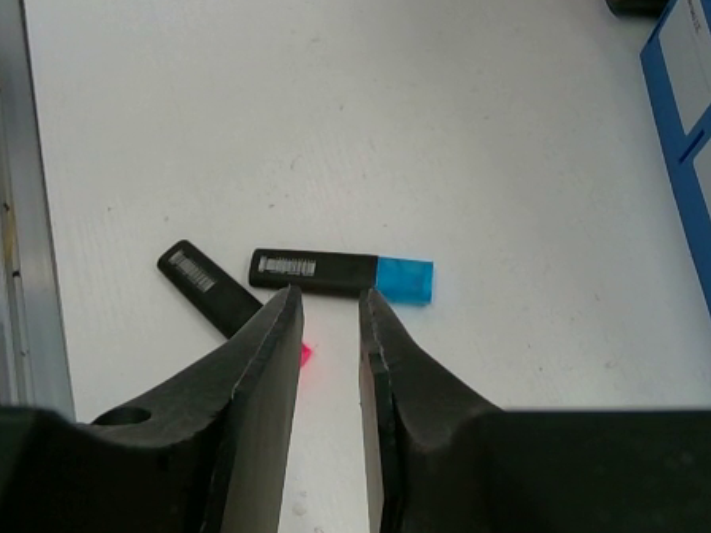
Please tell me the depth of the blue highlighter seen at (x=340, y=272) as seen from the camera. Report lengths in mm. Just the number.
=> 355
Compare the depth of the spot at (x=486, y=84) and the spot at (x=311, y=468). Which is farther?
=> spot at (x=486, y=84)
Looking at this photo, what's the depth of the spot at (x=334, y=208)? Report lengths in mm. Just the number.
=> 389
What is the direct line distance between the spot at (x=51, y=191) and the blue highlighter seen at (x=340, y=272)? Report lengths in mm. Just the number.
=> 198
